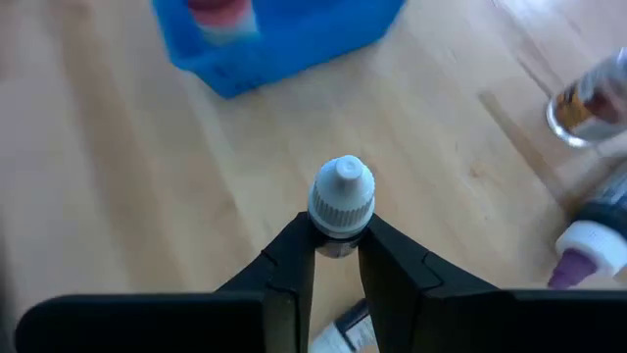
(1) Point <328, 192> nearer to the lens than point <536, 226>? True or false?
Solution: True.
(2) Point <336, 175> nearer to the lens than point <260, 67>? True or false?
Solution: True.
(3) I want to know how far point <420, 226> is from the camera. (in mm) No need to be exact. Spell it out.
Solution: One hundred ninety-one millimetres.
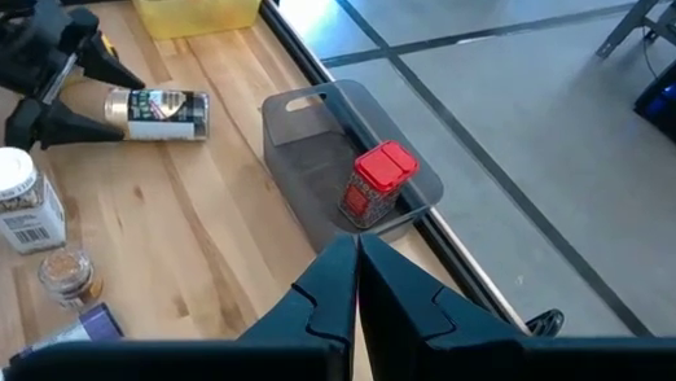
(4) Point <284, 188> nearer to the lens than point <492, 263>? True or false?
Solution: True.
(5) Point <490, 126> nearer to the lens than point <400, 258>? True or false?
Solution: False.
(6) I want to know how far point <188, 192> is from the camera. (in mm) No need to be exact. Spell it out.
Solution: Four hundred seventy-two millimetres.
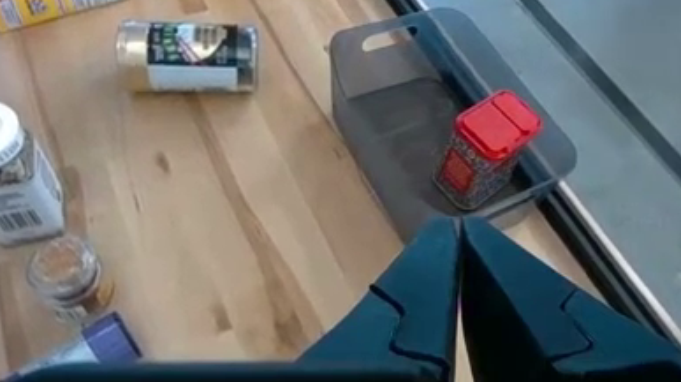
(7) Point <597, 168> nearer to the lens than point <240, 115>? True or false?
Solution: False.
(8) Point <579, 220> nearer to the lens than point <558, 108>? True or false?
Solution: True.
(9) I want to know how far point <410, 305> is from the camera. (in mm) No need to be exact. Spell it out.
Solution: Seventy-one millimetres.
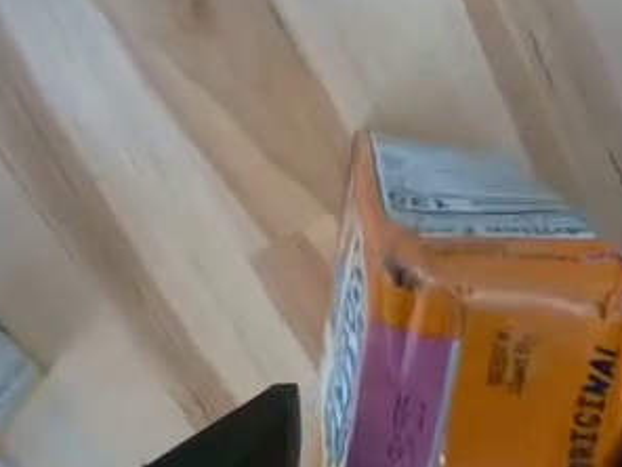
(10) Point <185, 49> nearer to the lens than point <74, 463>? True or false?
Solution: True.
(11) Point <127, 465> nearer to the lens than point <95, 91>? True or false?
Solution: False.
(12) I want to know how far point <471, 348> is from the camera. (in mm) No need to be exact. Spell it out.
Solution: Eighty-one millimetres.
